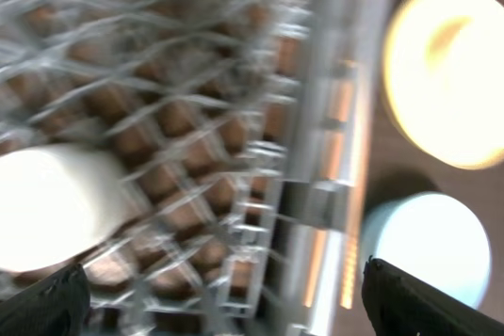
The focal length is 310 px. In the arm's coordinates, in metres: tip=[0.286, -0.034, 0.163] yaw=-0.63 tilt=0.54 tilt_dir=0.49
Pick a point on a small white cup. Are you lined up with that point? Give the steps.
Small white cup: at (40, 207)
Going straight down, the gripper lands at: (169, 213)
Offset right in the picture ≈ -0.071 m
Offset up in the picture ≈ 0.016 m
Picture right, in the arm's axes = (cos(yaw), sin(yaw)) = (cos(-0.63), sin(-0.63)) = (0.808, -0.589)
Picture up, in the arm's axes = (-sin(yaw), cos(yaw)) = (0.589, 0.808)
Move = offset right * picture right + offset up * picture up = -0.071 * (0.808, -0.589) + 0.016 * (0.589, 0.808) = (-0.048, 0.055) m
Goal = tip + move = (0.286, -0.034) + (-0.048, 0.055) = (0.238, 0.021) m
Distance to move = sqrt((-0.048)^2 + 0.055^2) = 0.073 m
Lined up (within 0.02 m)? 0.073 >= 0.02, so no
